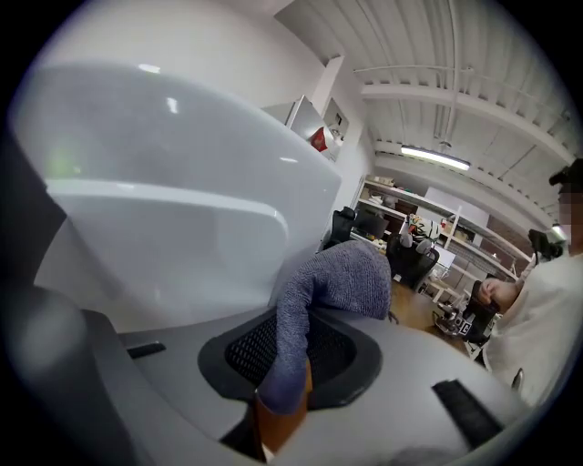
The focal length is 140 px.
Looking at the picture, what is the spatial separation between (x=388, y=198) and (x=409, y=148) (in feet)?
5.310

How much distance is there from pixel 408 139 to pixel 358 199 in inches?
67.85

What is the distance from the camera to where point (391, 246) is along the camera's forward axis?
124.7cm

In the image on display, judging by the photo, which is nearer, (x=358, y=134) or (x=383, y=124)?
(x=358, y=134)

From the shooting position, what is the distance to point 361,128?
1.672m

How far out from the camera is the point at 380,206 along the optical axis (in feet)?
8.771

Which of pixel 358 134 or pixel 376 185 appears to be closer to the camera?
pixel 358 134

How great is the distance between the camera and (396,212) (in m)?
2.380

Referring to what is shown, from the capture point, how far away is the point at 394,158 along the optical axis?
2.671 m

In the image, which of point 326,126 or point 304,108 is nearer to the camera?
point 304,108

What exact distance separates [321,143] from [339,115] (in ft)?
3.299

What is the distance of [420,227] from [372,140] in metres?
2.667

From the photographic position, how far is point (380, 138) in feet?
8.096

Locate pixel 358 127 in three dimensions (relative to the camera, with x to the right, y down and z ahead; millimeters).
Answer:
(947, -1556, 1619)

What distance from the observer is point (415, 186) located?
2799 mm

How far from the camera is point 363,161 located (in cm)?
250.4

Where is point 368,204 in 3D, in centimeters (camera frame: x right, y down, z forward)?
(169.0, -66.3, 286.6)

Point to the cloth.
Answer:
(332, 278)

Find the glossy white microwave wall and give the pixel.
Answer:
(183,199)
